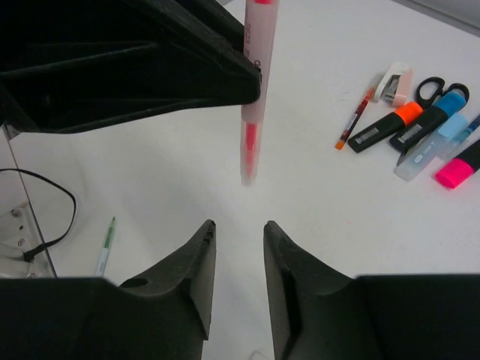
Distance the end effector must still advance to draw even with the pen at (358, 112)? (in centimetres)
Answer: 26.3 centimetres.
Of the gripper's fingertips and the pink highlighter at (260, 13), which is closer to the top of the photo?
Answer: The pink highlighter at (260, 13).
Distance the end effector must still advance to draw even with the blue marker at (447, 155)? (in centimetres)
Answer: 18.2 centimetres.
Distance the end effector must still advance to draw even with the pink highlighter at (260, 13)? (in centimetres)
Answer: 1.6 centimetres.
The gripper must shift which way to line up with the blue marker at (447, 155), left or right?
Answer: Right.
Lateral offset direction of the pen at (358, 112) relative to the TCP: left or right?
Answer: Right.
